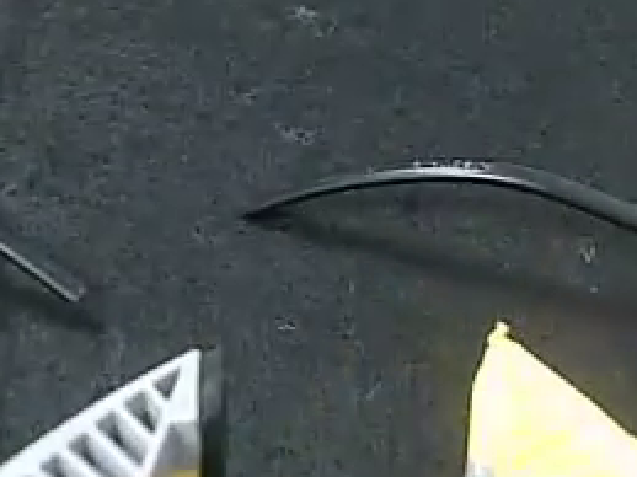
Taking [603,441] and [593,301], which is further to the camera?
[593,301]

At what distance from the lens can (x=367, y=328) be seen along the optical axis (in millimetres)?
222

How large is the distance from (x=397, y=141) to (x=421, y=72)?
2.2 centimetres

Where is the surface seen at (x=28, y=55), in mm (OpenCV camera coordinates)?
(-69, -44, 262)

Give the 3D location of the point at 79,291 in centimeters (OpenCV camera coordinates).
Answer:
(-4.7, 1.0, 22.0)

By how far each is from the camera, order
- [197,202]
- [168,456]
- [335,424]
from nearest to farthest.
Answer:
1. [168,456]
2. [335,424]
3. [197,202]

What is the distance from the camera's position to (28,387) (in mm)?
212

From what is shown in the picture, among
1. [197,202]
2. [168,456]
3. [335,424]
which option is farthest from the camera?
[197,202]

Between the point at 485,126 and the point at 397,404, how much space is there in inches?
2.88

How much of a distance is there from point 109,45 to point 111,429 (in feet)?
0.53

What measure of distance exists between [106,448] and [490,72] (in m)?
0.17

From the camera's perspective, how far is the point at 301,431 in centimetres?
20.9

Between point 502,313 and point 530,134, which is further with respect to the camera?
point 530,134

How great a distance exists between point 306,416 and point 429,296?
37mm

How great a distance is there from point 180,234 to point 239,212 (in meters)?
0.01

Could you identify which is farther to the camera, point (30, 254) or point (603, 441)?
point (30, 254)

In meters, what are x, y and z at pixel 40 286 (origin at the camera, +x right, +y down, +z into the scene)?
(-0.056, 0.010, 0.225)

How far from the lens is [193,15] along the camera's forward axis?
0.27m

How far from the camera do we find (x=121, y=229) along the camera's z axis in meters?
0.23

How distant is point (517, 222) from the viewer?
0.24 metres

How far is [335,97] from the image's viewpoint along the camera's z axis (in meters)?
0.26

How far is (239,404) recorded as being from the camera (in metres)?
0.21

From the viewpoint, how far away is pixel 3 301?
0.22m
